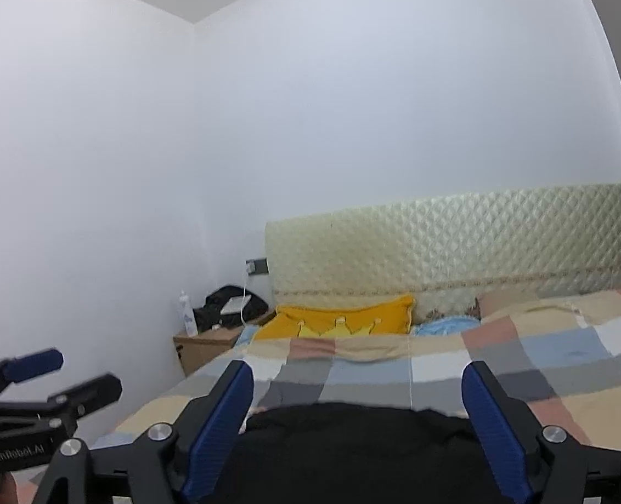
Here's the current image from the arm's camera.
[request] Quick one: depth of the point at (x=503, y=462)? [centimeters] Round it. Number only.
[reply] 7
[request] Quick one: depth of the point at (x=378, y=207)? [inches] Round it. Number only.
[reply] 56
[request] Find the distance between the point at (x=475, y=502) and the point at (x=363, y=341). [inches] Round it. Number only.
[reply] 32
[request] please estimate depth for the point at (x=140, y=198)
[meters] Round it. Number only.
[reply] 1.56
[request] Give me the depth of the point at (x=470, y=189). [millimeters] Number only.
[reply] 1305
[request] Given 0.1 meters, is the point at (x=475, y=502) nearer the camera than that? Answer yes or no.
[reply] No
